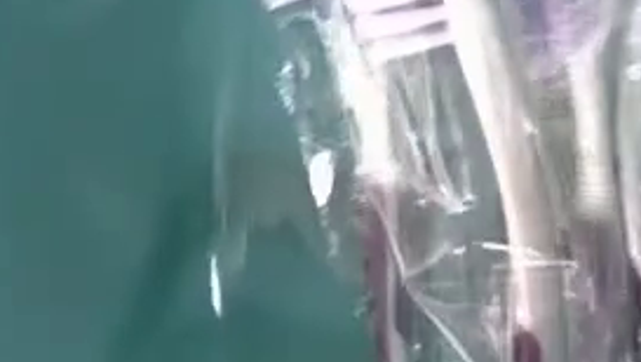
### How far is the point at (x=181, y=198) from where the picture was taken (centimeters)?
Depth: 15.8 centimeters.

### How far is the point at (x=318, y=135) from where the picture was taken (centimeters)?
Depth: 14.9 centimeters.

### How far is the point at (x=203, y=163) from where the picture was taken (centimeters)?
Depth: 15.6 centimeters.

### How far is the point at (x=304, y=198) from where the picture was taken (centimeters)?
Depth: 15.8 centimeters.

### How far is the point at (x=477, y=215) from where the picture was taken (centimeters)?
Depth: 12.0 centimeters.

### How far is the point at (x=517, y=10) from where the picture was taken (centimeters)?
Depth: 10.4 centimeters.

